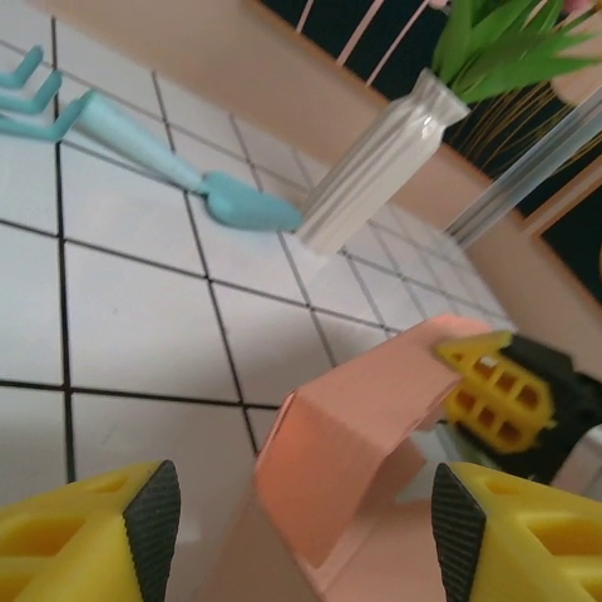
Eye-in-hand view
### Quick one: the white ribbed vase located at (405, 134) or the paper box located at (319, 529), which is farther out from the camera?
I'd go with the white ribbed vase.

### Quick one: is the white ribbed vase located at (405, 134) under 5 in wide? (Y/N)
Y

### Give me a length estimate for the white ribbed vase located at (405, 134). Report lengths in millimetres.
181 mm or so.

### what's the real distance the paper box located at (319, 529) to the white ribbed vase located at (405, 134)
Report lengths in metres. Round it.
Around 0.34 m.

